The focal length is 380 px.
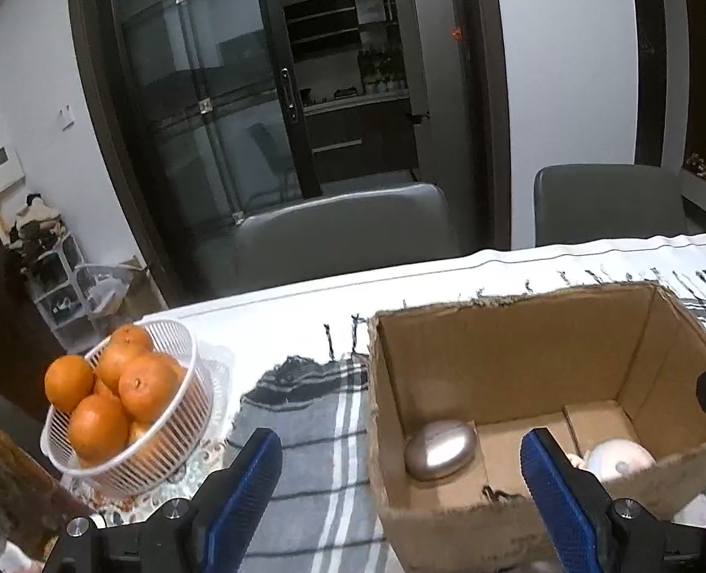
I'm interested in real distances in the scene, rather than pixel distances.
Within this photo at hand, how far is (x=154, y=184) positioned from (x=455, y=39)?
1361 millimetres

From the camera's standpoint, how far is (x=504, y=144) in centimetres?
123.5

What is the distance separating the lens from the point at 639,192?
55.8cm

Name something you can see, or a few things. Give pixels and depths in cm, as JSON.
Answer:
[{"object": "open cardboard box", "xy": [455, 537], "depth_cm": 15.0}]

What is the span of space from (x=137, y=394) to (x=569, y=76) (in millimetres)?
1510

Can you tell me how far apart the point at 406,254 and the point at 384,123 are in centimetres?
276.4

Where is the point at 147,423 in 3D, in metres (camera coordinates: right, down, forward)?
(-0.210, 0.127, 0.320)

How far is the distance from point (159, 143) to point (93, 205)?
39.7 centimetres

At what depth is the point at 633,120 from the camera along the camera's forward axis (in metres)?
1.108

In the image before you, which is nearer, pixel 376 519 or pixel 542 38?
pixel 376 519

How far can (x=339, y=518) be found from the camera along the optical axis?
0.276m

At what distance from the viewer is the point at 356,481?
11.93 inches

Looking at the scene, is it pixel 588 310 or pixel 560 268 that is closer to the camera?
pixel 588 310

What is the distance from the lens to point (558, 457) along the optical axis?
80 mm

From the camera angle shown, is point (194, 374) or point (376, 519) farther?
point (194, 374)

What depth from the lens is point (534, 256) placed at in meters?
0.544

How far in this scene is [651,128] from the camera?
6.723ft

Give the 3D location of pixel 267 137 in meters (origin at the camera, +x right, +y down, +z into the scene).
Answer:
(-0.337, -0.577, 1.358)
